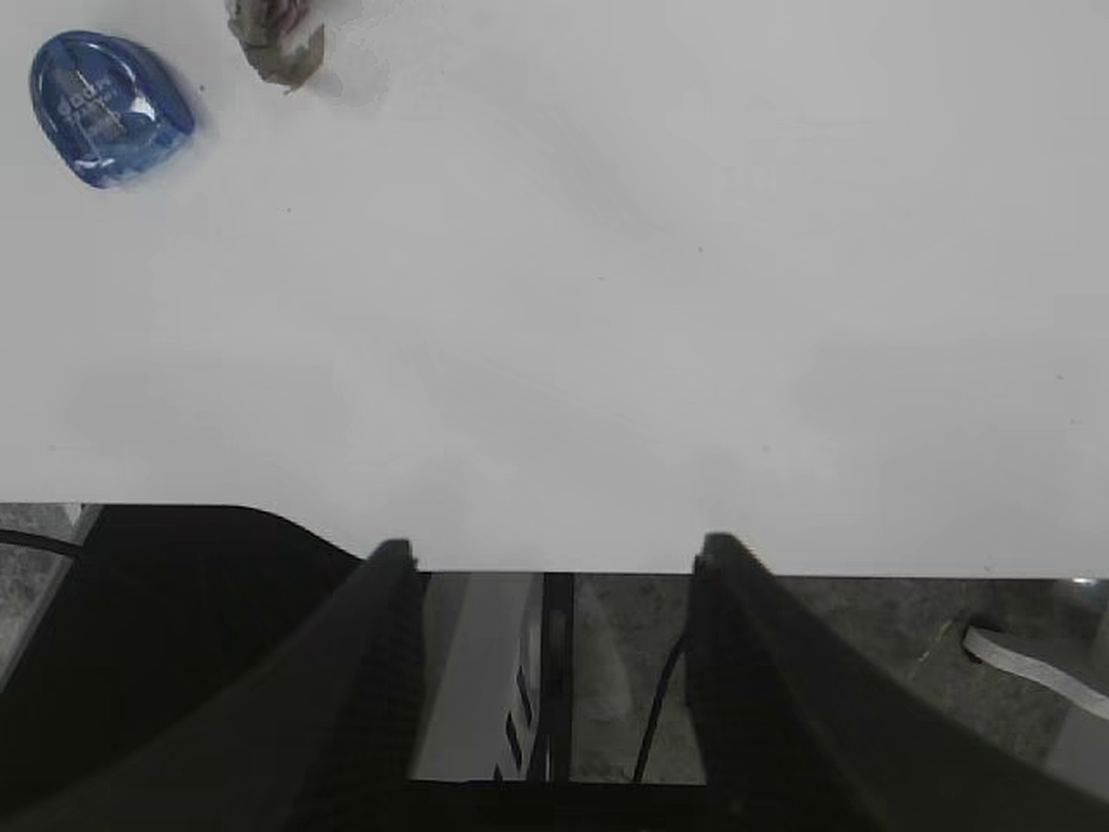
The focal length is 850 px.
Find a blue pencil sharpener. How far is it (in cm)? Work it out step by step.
Location: (113, 113)
Endpoints: (49, 136), (162, 65)
Size in the image = √((162 - 49)² + (136 - 65)²) = 133 px
Physical size ≈ 3.7 cm
Distance = focal length · physical size / size in the image = 850 · 3.7 / 133 = 23.6 cm
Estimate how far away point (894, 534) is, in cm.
29.2
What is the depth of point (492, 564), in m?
0.298
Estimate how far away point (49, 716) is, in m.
0.531
